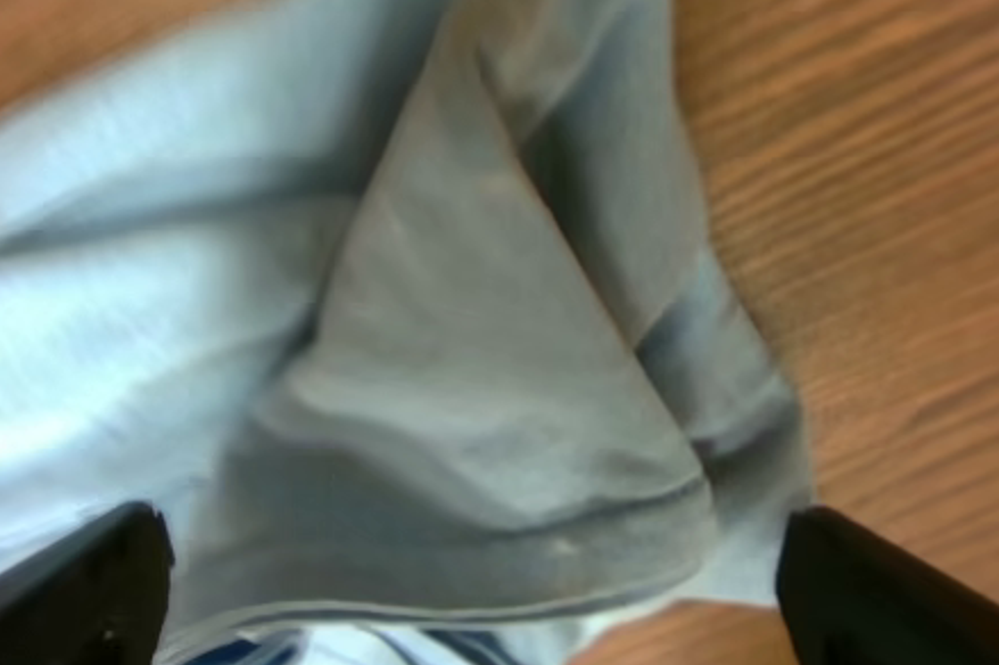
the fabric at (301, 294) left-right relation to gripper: left
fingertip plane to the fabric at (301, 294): 7.8 cm
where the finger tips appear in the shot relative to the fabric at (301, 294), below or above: below
